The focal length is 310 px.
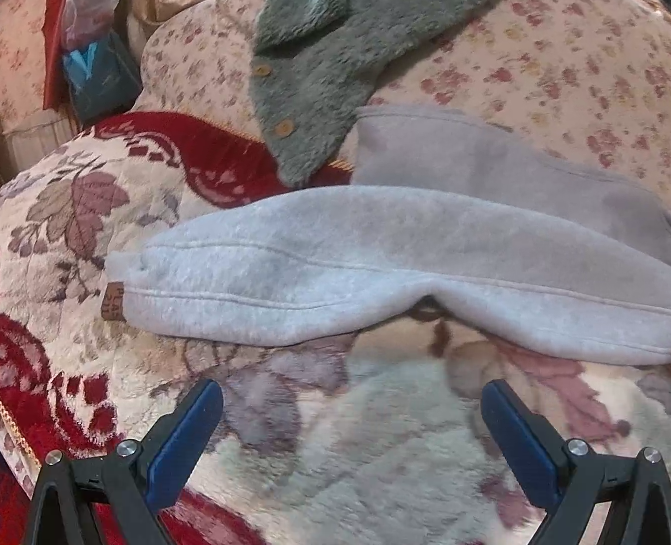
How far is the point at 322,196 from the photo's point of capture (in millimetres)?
262

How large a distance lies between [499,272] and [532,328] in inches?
2.27

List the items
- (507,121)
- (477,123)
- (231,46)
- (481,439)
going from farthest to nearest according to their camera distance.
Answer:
(231,46)
(507,121)
(477,123)
(481,439)

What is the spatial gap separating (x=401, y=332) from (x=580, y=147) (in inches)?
14.84

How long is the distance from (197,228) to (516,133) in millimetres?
396

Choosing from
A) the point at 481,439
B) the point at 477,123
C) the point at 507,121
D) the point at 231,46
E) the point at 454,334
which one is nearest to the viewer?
the point at 481,439

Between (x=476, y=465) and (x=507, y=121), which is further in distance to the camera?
(x=507, y=121)

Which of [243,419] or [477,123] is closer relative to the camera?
[243,419]

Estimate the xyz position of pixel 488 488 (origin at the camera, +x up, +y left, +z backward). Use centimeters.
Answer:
(-11.9, -8.3, -12.3)

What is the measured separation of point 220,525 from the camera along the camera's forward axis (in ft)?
0.36

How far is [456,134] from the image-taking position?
297 mm

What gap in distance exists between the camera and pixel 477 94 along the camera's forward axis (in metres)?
0.34

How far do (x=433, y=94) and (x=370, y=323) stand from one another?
344 mm

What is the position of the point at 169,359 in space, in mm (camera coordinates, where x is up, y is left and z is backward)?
(-62, 123, -196)

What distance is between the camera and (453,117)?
0.976 feet

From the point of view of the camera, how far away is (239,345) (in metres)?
0.20

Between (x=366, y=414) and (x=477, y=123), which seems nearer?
(x=366, y=414)

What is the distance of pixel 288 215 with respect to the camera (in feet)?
0.81

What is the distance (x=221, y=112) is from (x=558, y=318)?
54.5 cm

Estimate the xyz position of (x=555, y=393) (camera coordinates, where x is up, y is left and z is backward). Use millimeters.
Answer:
(-84, -156, -164)

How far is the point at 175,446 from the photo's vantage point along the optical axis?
0.07 meters

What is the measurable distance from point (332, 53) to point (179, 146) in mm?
263

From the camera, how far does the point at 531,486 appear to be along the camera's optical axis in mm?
57
